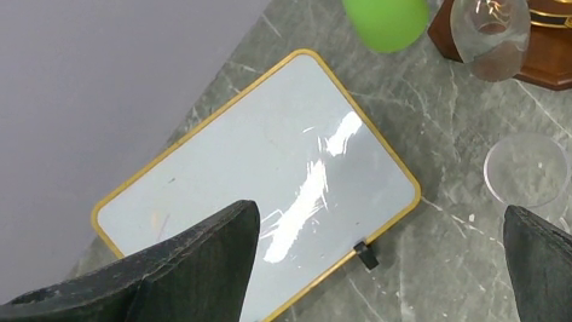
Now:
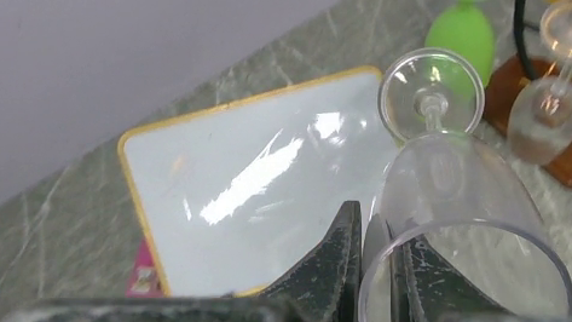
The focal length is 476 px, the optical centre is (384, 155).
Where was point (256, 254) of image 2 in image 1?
[265, 277]
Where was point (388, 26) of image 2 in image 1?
[325, 3]
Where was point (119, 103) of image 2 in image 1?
[99, 183]
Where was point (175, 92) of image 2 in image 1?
[150, 152]
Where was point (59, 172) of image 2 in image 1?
[75, 268]
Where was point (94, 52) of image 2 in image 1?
[49, 144]
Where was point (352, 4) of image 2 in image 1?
out of view
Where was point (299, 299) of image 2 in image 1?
on the gripper
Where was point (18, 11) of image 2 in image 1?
out of view
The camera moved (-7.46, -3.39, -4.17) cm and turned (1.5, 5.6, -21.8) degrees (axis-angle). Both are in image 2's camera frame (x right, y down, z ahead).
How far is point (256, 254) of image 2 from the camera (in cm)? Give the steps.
Same point in image 1: (265, 277)
Lens distortion: small
Without the rotation = (265, 277) rotated by (-1.5, -5.6, 21.8) degrees = (173, 230)
Parallax in x = 173 - 256 = -83 px
Pixels from centre = 173 - 384 = -211 px
Depth = (focal length * move right - pixels from centre * move ahead) / parallax = (476 * (-7.46) - (-211) * (-4.17)) / (-83) = (-3550.96 - 879.87) / (-83) = -4430.83 / (-83) = 53.4 cm
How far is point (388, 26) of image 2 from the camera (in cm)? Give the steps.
Same point in image 1: (325, 3)
Lens distortion: small
Without the rotation = (325, 3) rotated by (-1.5, -5.6, 21.8) degrees = (338, -5)
Parallax in x = 338 - 388 = -50 px
Pixels from centre = 338 - 384 = -46 px
Depth = (focal length * move right - pixels from centre * move ahead) / parallax = (476 * (-7.46) - (-46) * (-4.17)) / (-50) = (-3550.96 - 191.82) / (-50) = -3742.78 / (-50) = 74.9 cm
